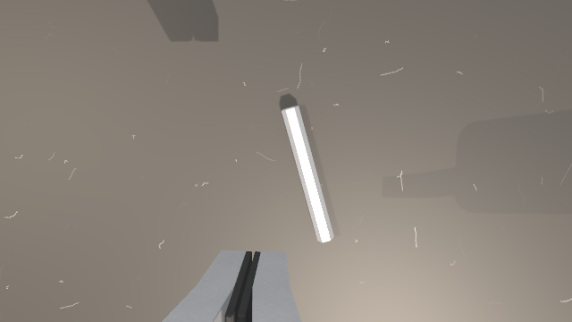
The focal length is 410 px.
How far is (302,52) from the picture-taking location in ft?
0.726

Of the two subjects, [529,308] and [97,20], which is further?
[529,308]

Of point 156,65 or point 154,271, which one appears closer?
point 156,65

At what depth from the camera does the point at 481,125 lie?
0.744ft

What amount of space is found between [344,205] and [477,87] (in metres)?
0.097

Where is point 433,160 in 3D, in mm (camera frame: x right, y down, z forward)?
(83, 0, 231)

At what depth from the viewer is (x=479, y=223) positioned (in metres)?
0.237

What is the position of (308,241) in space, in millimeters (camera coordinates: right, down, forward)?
(13, 47, 240)

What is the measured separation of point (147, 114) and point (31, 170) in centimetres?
7.5

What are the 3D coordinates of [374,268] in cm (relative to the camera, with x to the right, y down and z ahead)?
(5.2, 6.3, 24.3)

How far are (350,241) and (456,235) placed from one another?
0.061 m

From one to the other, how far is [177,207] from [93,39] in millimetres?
102

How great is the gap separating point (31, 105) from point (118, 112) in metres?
0.048

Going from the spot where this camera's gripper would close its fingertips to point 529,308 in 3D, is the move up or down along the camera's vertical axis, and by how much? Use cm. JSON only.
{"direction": "down", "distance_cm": 5.2}

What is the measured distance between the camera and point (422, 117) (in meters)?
0.226

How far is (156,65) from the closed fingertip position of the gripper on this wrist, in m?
0.135

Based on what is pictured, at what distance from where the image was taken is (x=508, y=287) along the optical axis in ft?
0.798

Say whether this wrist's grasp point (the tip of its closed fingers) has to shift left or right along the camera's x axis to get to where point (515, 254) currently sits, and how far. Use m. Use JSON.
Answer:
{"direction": "right", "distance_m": 0.144}

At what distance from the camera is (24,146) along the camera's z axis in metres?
0.233

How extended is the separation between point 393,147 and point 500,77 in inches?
2.64

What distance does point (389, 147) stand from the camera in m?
0.230

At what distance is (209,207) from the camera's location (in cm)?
23.7

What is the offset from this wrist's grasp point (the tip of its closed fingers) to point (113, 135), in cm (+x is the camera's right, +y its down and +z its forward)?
(-8.5, -5.0, 9.1)

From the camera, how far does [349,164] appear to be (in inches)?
9.12
